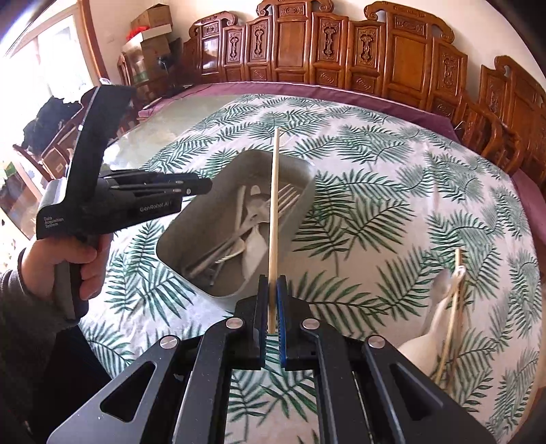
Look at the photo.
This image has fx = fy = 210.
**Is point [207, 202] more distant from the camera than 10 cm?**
Yes

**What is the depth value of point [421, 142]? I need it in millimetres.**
390 mm

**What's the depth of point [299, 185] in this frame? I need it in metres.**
0.307 m

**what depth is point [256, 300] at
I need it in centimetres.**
9.8 cm

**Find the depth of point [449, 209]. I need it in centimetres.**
26.4 cm

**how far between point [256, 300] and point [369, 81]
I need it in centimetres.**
128.2 cm

